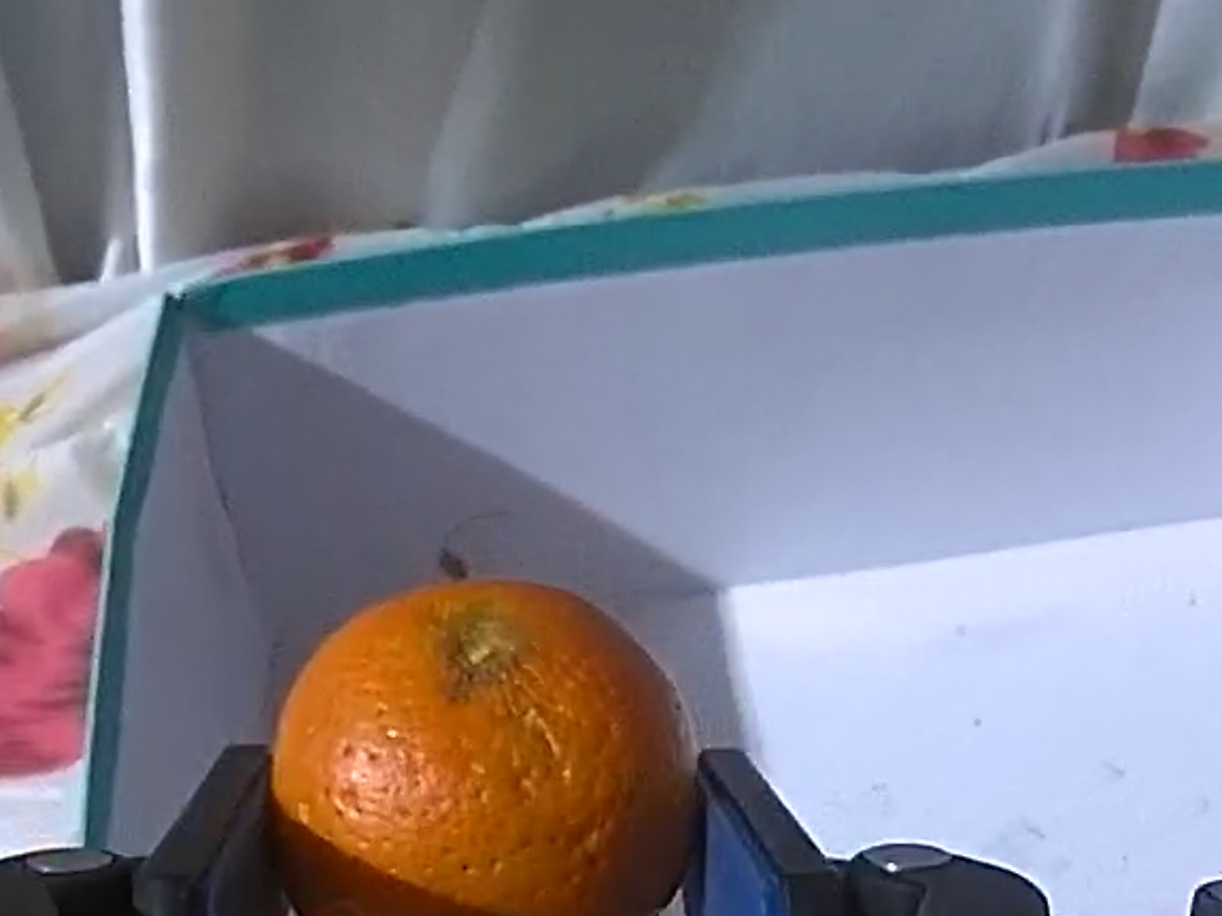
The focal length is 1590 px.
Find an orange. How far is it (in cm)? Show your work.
Location: (477, 800)
Endpoints: (270, 795), (698, 795)
Apparent size = 698 - 270 = 428 px
Physical size: about 3.6 cm
Depth = focal length * physical size / apparent size = 1590 * 3.6 / 428 = 13.4 cm
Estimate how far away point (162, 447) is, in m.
0.29
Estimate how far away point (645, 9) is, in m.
0.48
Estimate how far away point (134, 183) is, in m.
0.47
